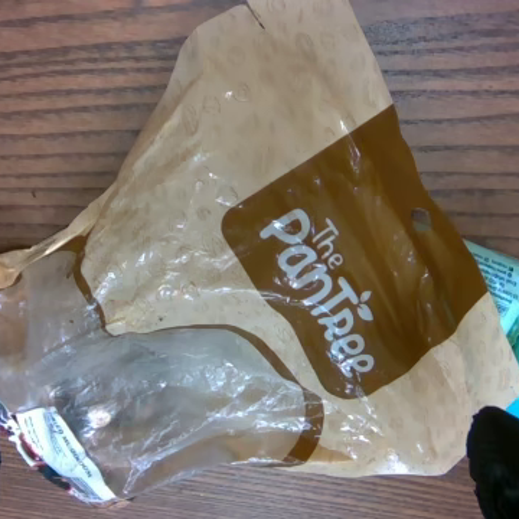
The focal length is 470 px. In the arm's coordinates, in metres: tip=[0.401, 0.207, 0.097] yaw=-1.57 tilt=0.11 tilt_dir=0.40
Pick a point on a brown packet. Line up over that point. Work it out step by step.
Brown packet: pixel (247, 322)
Where the gripper would land: (252, 325)
Error right in the picture ≈ -0.002 m
Error up in the picture ≈ 0.000 m
Picture right, in the arm's axes = (cos(yaw), sin(yaw)) = (cos(-1.57), sin(-1.57)) = (0.001, -1.000)
Picture up, in the arm's axes = (-sin(yaw), cos(yaw)) = (1.000, 0.001)
Move = error right * picture right + error up * picture up = -0.002 * (0.001, -1.000) + 0.000 * (1.000, 0.001) = (0.000, 0.002) m
New position = tip + move = (0.401, 0.207) + (0.000, 0.002) = (0.401, 0.209) m
Distance to move = sqrt(0.000^2 + 0.002^2) = 0.002 m
Lined up already (within 0.02 m)? 0.002 < 0.02, so yes
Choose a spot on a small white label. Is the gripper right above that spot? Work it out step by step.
Small white label: pixel (49, 437)
Where the gripper would land: (252, 325)
Error right in the picture ≈ -0.082 m
Error up in the picture ≈ -0.066 m
Picture right, in the arm's axes = (cos(yaw), sin(yaw)) = (cos(-1.57), sin(-1.57)) = (0.001, -1.000)
Picture up, in the arm's axes = (-sin(yaw), cos(yaw)) = (1.000, 0.001)
Move = error right * picture right + error up * picture up = -0.082 * (0.001, -1.000) + (-0.066) * (1.000, 0.001) = (-0.066, 0.082) m
New position = tip + move = (0.401, 0.207) + (-0.066, 0.082) = (0.335, 0.289) m
Distance to move = sqrt((-0.066)^2 + 0.082^2) = 0.105 m
Lined up (within 0.02 m)? 0.105 >= 0.02, so no
